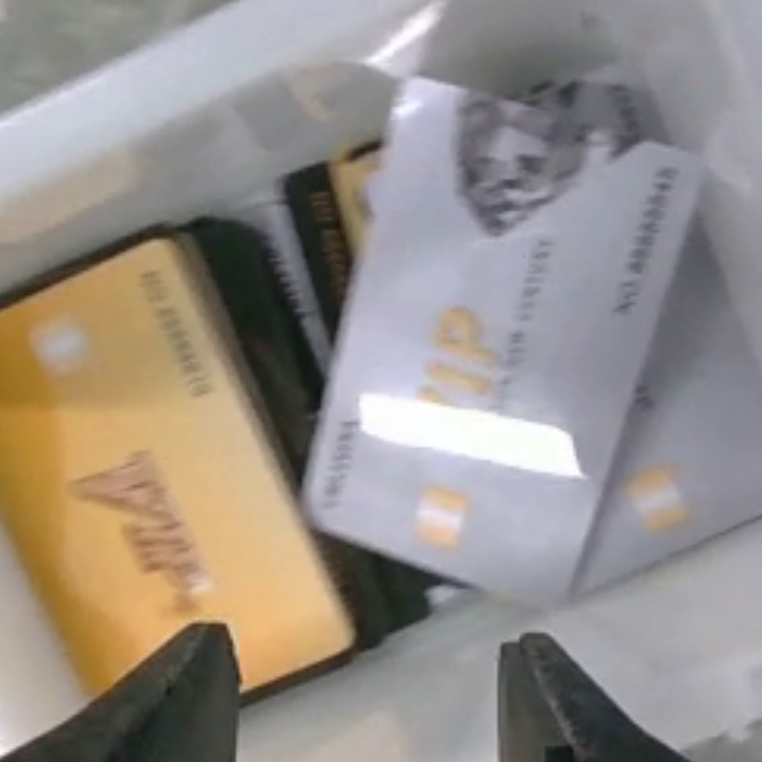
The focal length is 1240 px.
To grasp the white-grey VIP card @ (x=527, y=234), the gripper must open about 2.1 inches.
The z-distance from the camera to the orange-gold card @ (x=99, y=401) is 9.2 inches.
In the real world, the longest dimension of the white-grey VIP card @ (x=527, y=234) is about 3.5 inches.
